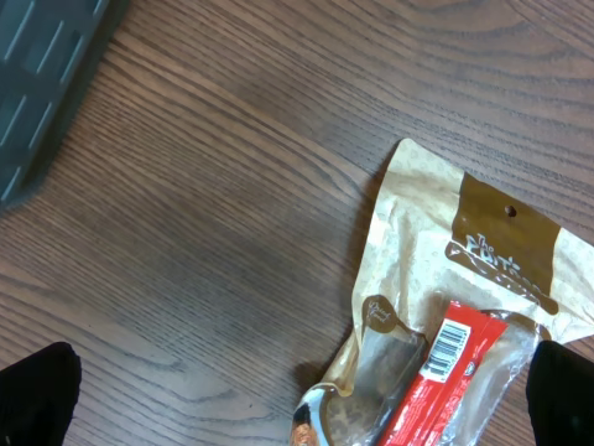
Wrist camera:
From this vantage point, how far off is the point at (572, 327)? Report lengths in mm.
225 mm.
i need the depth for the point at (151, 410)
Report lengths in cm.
26.1 cm.
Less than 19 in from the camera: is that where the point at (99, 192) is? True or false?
True.
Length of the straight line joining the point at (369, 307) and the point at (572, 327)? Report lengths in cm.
11.4 cm.
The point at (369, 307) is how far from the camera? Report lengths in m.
0.236 m.
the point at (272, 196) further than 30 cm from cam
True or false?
False.
